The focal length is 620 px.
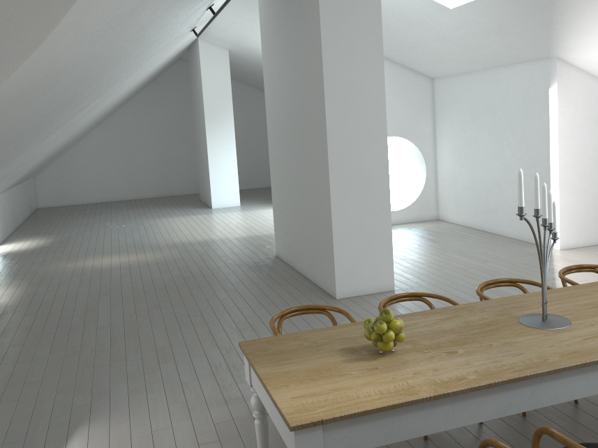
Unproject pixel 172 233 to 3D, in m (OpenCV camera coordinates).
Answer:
(-2.43, 0.18, 11.96)

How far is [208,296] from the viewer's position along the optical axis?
24.0 ft

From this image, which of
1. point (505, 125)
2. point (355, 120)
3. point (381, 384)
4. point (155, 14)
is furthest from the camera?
point (505, 125)

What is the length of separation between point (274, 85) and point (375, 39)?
2.17m

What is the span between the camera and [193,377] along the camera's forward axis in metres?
4.96

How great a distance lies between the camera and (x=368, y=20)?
21.3 feet

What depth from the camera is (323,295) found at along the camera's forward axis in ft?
22.9

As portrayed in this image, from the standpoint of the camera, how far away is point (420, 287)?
23.1 ft

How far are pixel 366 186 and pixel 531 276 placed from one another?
2260 mm

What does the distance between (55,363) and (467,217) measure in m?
7.27

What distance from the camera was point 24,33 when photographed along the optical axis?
8.90 feet

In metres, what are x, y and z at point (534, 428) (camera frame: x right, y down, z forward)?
(1.44, 1.25, 3.79)

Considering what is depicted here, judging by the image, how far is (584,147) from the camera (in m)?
8.30

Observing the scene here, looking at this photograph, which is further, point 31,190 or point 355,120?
point 31,190

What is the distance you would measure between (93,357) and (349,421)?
3.72m

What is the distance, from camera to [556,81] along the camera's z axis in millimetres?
8056

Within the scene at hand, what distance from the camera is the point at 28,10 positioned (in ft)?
8.43

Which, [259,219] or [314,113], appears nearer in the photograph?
[314,113]

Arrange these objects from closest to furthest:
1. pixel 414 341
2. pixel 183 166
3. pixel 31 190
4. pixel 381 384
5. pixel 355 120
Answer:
pixel 381 384
pixel 414 341
pixel 355 120
pixel 31 190
pixel 183 166

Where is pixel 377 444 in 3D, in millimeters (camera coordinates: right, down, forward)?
(320, 891, 2536)

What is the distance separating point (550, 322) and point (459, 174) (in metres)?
7.71

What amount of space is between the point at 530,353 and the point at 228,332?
357cm

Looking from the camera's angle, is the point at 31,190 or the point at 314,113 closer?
the point at 314,113
